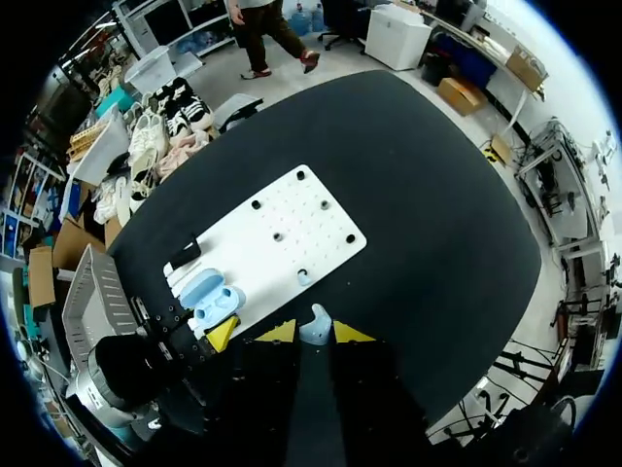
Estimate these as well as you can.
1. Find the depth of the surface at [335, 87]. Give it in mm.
361 millimeters
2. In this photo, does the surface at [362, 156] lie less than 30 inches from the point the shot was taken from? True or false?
true
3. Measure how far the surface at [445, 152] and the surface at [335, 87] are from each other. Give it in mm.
277 millimeters
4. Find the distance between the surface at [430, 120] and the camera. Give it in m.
0.341 meters
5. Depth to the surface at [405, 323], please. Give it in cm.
26.8 centimeters
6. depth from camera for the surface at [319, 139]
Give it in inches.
12.9 inches
